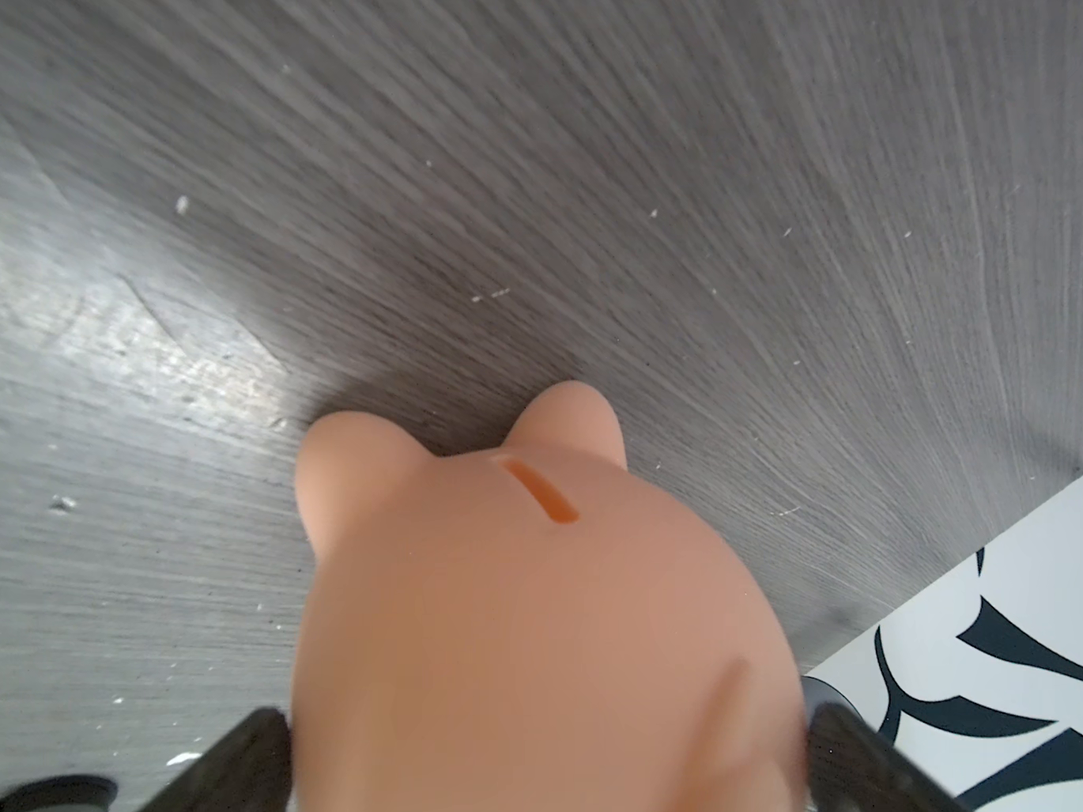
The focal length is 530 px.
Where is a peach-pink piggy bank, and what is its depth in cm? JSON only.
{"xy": [547, 697], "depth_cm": 8.1}
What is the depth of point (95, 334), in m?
0.095
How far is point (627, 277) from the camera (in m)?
0.131
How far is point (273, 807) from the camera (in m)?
0.092
